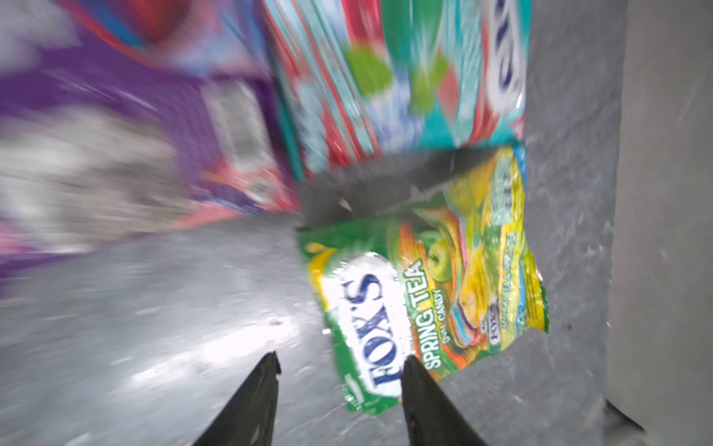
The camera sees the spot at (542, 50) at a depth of 0.17 m.
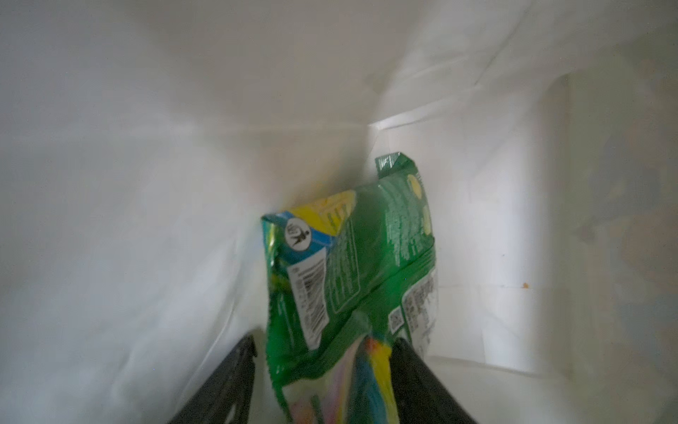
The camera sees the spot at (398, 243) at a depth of 0.14 m.
